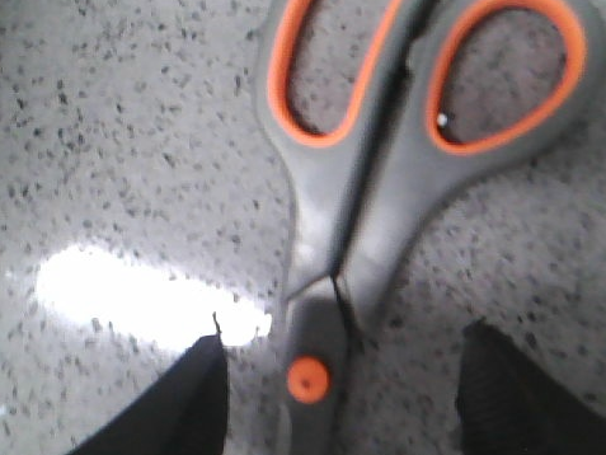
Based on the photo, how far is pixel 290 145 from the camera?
148 mm

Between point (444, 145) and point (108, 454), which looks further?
point (444, 145)

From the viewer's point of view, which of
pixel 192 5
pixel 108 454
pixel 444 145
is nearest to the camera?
pixel 108 454

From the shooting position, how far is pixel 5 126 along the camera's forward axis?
0.170 meters

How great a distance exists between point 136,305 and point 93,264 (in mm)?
15

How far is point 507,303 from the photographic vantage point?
15.1 cm

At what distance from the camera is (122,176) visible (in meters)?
0.165

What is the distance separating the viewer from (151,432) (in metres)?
0.083

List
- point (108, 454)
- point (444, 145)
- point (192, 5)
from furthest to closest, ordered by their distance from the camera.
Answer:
point (192, 5)
point (444, 145)
point (108, 454)

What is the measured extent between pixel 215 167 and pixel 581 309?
0.098 meters

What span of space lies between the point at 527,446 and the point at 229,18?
0.125m

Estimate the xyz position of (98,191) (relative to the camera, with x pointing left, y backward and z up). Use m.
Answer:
(0.053, -0.166, 0.009)

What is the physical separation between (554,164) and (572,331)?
0.135 ft

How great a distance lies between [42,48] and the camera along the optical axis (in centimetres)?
16.9

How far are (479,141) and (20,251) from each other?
12.0cm

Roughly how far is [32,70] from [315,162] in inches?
3.19

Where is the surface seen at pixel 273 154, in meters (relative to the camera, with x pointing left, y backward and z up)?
(0.007, -0.159, 0.019)

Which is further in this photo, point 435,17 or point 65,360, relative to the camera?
point 65,360

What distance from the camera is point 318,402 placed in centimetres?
15.1

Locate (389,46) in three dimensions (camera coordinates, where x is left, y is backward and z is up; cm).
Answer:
(-2.0, -14.4, 4.2)

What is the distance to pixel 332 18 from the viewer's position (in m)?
0.157

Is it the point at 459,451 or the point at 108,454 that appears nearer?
the point at 108,454

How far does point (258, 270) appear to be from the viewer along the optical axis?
6.27 inches
